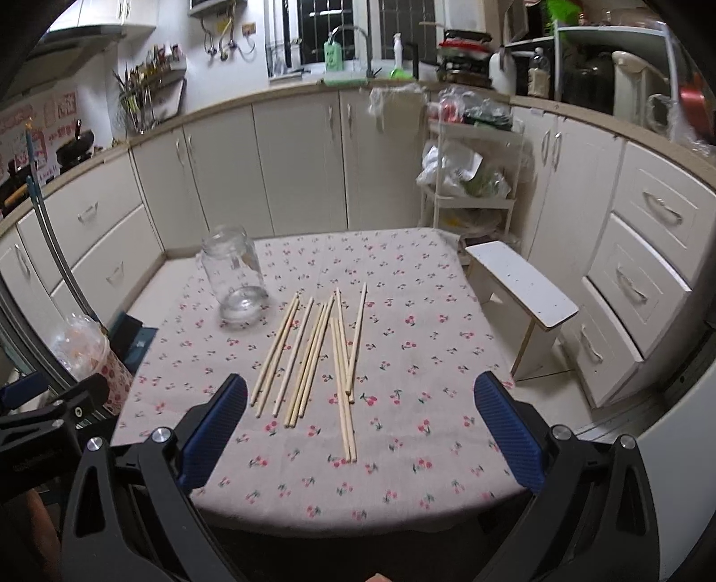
1. Estimate how far from the lens pixel (295, 390) is. Answer in metres.
Approx. 0.289 m
2. Estimate the distance between the camera and pixel (192, 174). Answer in metres.
Approx. 1.053 m
3. Find the depth of pixel (361, 251). Answer in metres.
Approx. 0.499 m
4. Is the separation between pixel (288, 282) and the camera under 0.7 m? Return a boolean.
True
5. Which would the camera see as farther away: pixel (500, 86) or pixel (296, 300)?
Pixel (500, 86)
6. Say the depth of pixel (141, 212). Answer in metres.
Approx. 1.085 m
7. what's the real distance pixel (296, 300) to pixel (141, 212)
Answer in metres.
Approx. 1.368 m
